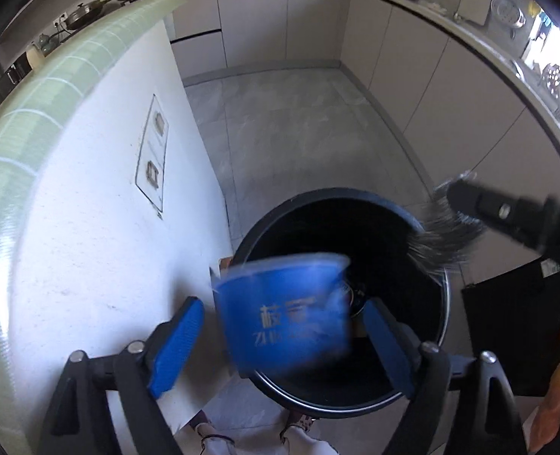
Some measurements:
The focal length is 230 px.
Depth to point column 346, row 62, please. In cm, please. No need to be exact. 134 cm
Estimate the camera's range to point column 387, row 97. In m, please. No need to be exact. 1.09 m
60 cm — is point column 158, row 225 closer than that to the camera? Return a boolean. true
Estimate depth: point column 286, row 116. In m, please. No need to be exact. 1.23 m
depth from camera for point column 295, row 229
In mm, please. 268 mm
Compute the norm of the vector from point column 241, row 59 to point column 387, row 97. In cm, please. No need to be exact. 102 cm
